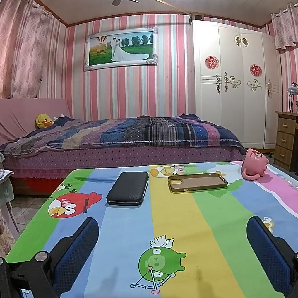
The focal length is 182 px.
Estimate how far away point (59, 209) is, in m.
0.340
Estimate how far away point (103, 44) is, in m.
2.560
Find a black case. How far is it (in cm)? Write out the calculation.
Location: (127, 188)
Opposite edges: (111, 188), (146, 189)
Apparent span = √((146 − 111)² + (189 − 188)²) = 35 px
Real span ≈ 8.5 cm
Depth = focal length × real span / apparent span = 182 × 8.5 / 35 = 44.2 cm
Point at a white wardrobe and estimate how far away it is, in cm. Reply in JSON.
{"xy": [233, 81], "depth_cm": 243.3}
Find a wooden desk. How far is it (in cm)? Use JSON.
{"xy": [293, 134], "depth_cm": 183.6}
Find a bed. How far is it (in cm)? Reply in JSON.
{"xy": [118, 137], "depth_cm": 123.3}
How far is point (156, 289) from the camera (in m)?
0.184
